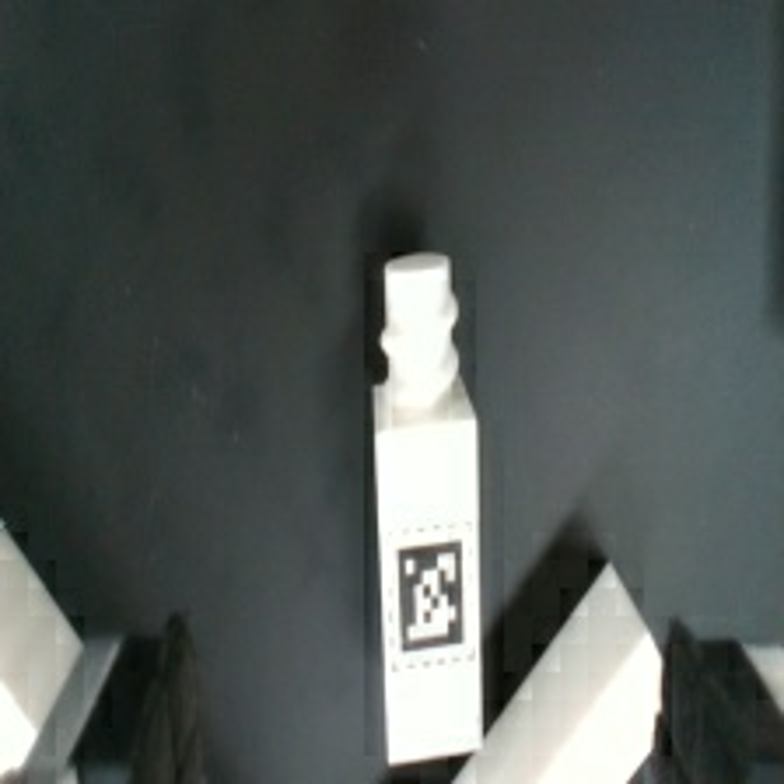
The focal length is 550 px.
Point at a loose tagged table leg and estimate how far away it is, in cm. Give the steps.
Location: (428, 526)
Endpoints: (376, 510), (477, 507)
Span in the image = √((477 − 376)² + (510 − 507)²) = 101 px
Physical span ≈ 3.0 cm
Distance = focal length × physical span ÷ span in the image = 550 × 3.0 ÷ 101 = 16.3 cm
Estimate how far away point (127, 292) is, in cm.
18.1
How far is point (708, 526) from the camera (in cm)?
20.6
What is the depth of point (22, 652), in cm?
17.4
